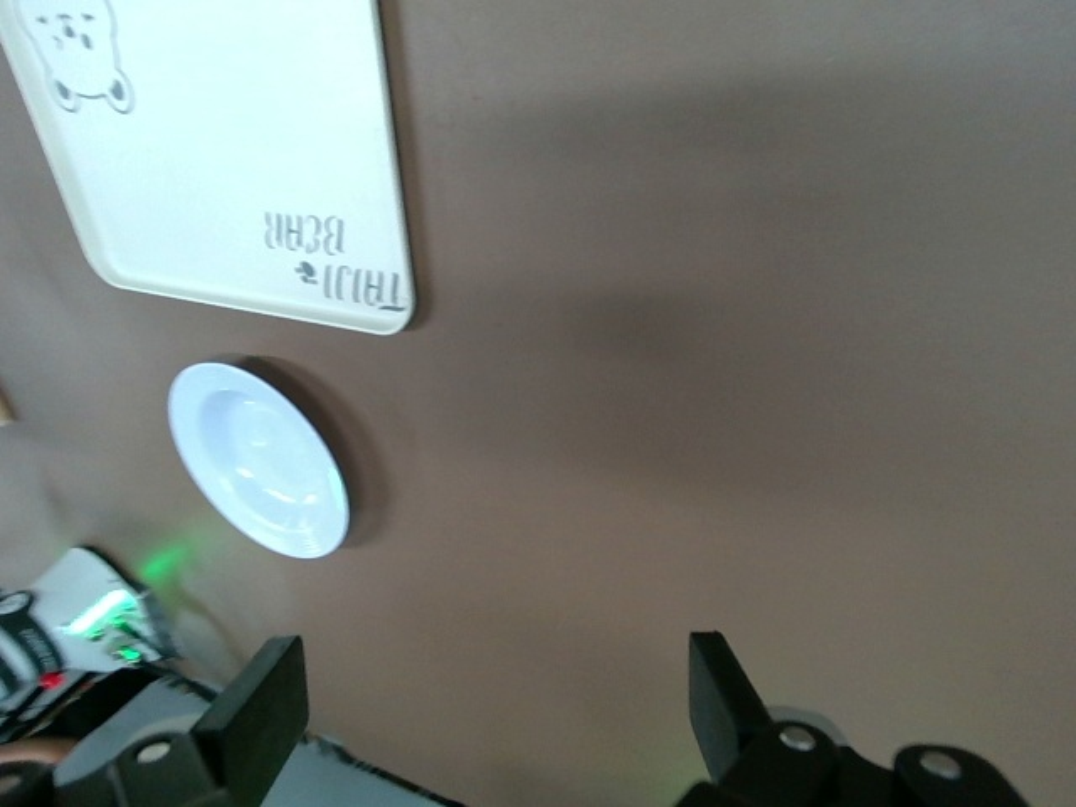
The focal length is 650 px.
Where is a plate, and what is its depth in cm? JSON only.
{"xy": [263, 466], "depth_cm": 66.7}
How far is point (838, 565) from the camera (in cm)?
43.2
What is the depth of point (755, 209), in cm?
35.3
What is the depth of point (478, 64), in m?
0.38
